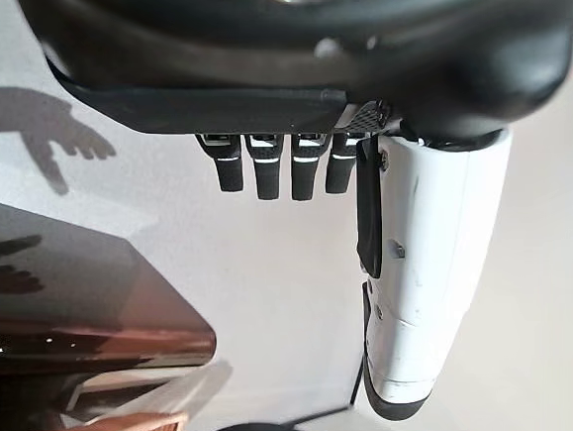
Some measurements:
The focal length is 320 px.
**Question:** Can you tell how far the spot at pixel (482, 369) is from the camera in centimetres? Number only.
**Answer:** 134.7

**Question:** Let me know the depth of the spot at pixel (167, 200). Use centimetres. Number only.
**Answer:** 76.1

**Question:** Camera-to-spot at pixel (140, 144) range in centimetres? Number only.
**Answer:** 68.9

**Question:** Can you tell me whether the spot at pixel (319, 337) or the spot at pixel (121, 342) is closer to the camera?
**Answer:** spot at pixel (121, 342)

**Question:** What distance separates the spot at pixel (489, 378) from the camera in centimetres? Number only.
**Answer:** 131.4

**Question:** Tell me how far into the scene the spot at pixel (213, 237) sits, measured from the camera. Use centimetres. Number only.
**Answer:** 88.4

